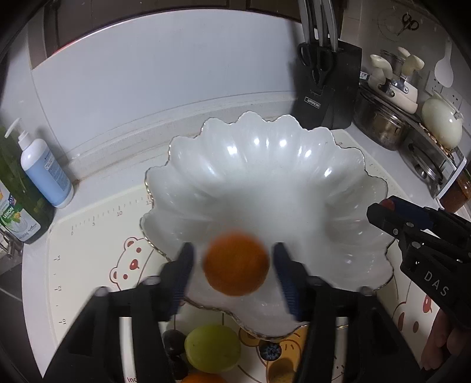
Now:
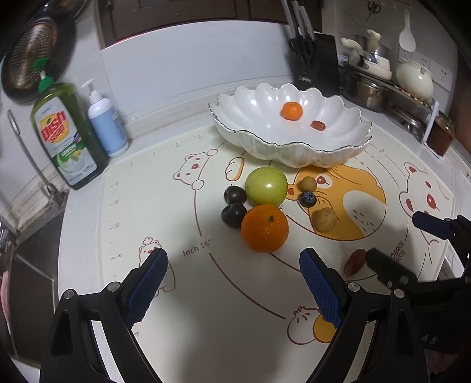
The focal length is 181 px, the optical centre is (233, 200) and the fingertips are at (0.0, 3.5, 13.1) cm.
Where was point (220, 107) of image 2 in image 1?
[168, 169]
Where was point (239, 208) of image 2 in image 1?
[176, 370]
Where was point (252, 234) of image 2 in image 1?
out of view
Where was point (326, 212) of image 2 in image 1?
[284, 381]
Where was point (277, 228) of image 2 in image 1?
out of view
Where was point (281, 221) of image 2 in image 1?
out of view
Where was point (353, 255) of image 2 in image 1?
out of view
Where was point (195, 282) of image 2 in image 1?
out of view
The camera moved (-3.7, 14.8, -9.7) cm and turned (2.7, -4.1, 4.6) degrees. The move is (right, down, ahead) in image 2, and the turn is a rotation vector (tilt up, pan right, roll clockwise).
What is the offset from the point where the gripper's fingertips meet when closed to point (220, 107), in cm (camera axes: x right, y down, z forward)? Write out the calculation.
Match in image 1: (168, 169)
Lens distortion: too large to triangulate
Estimated depth ≈ 30.2 cm
Right of the camera ≈ -2.5 cm
Down from the camera ≈ -17.0 cm
From the fingertips = (right, down, depth) − fingertips = (-2.5, -17.0, 30.2) − (0.0, 3.5, 13.1) = (-2.5, -20.5, 17.1) cm
Would the fingertips close on that exact spot? no
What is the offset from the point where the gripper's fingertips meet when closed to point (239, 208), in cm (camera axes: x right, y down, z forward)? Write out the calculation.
Match in image 1: (176, 370)
Lens distortion: too large to triangulate
Estimated depth ≈ 19.1 cm
Right of the camera = (x − centre x) × depth / focal length = (239 − 233) × 19.1 / 181 = 0.6 cm
Down from the camera = (y − centre y) × depth / focal length = (208 − 200) × 19.1 / 181 = 0.8 cm
From the fingertips = (right, down, depth) − fingertips = (0.6, 0.8, 19.1) − (0.0, 3.5, 13.1) = (0.6, -2.7, 6.0) cm
Would the fingertips close on that exact spot? no
